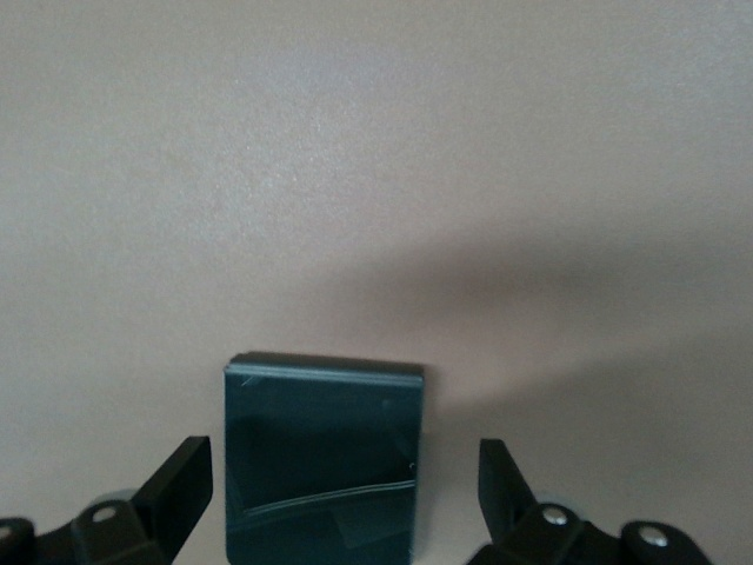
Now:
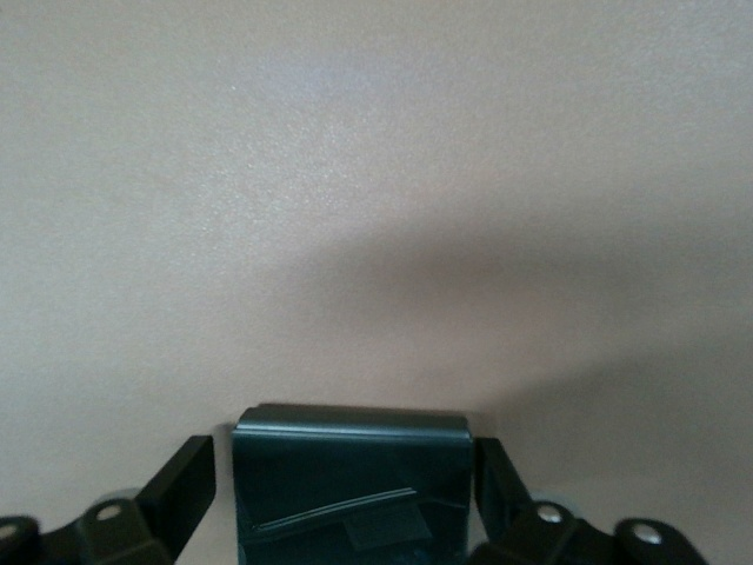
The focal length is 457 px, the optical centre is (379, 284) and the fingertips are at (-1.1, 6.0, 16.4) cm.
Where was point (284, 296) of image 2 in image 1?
[273, 259]
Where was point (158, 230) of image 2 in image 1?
[167, 199]
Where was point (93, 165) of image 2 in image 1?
[114, 142]
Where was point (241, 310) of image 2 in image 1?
[236, 270]
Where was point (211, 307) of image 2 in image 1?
[210, 267]
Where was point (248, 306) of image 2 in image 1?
[242, 267]
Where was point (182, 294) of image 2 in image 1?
[186, 255]
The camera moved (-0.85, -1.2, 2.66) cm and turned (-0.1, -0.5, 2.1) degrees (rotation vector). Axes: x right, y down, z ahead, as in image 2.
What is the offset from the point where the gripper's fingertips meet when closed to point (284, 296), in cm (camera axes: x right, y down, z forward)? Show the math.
Match in image 1: (273, 259)
Lens distortion: small
With the camera's turn undone = (273, 259) rotated by (0.1, 0.5, -2.1) degrees = (276, 262)
Shift in y = 262 - 296 = -34 px
Pixels from centre = 262 - 284 = -22 px
Depth = (focal length × move down - pixels from centre × move ahead) / shift = (457 × (-1.2) - (-22) × 2.66) / (-34) = (-548.4 - (-58.52)) / (-34) = -489.88 / (-34) = 14.4 cm
Right of the camera = (x - centre x) × depth / focal length = (284 - 379) × 14.4 / 457 = -3.0 cm
Down from the camera = (y - centre y) × depth / focal length = (296 - 284) × 14.4 / 457 = 0.4 cm
From the fingertips = (right, down, depth) - fingertips = (-3.0, 0.4, 14.4) - (-1.1, 6.0, 16.4) = (-1.9, -5.6, -2.0) cm
Between the fingers? no
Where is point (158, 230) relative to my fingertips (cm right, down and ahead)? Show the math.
Match in image 1: (167, 199)
Lens distortion: small
With the camera's turn undone = (167, 199) rotated by (0.1, 0.5, -2.1) degrees = (169, 206)
Shift in y = 206 - 230 = -24 px
Pixels from centre = 206 - 284 = -78 px
Depth = (focal length × move down - pixels from centre × move ahead) / shift = (457 × (-1.2) - (-78) × 2.66) / (-24) = (-548.4 - (-207.48)) / (-24) = -340.92 / (-24) = 14.2 cm
Right of the camera = (x - centre x) × depth / focal length = (158 - 379) × 14.2 / 457 = -6.9 cm
Down from the camera = (y - centre y) × depth / focal length = (230 - 284) × 14.2 / 457 = -1.7 cm
From the fingertips = (right, down, depth) - fingertips = (-6.9, -1.7, 14.2) - (-1.1, 6.0, 16.4) = (-5.8, -7.7, -2.2) cm
Between the fingers? no
